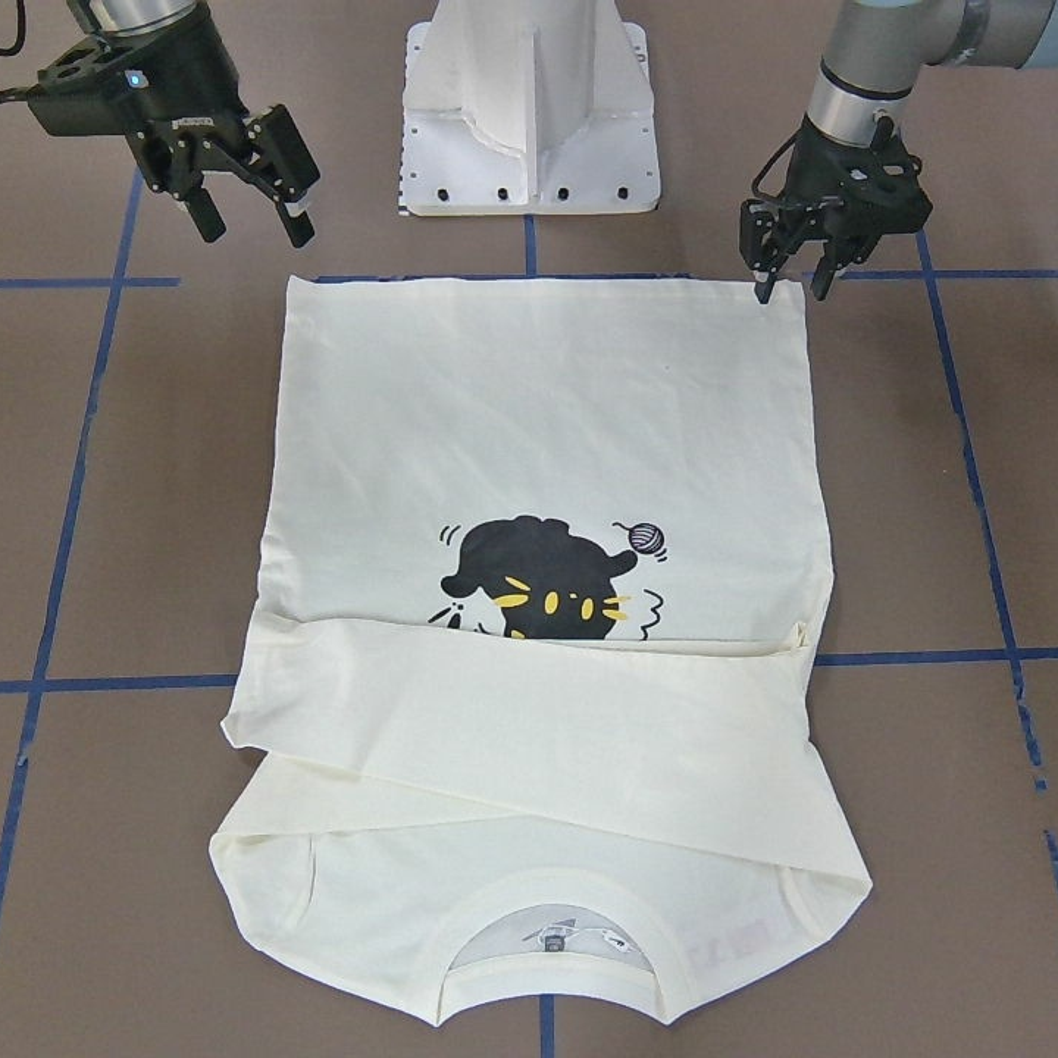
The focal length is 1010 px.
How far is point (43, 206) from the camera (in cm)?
101.1
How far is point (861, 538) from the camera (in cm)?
89.4
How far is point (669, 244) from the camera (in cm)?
102.1
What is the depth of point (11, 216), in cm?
100.8
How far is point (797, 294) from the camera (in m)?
0.999
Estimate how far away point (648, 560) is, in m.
0.876
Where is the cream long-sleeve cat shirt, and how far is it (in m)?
(531, 714), 0.812 m
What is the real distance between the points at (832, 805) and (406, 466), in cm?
46.2
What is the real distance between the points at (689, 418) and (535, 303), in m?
0.190
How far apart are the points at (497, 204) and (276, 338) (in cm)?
25.7
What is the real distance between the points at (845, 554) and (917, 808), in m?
0.220
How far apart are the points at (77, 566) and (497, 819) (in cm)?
41.6
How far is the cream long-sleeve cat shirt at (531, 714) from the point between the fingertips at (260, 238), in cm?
43.5
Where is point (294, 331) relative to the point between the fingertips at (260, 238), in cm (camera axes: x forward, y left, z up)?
14.5, 1.8, -4.4
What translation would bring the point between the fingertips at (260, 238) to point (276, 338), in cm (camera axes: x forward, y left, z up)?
15.5, 3.7, -4.9
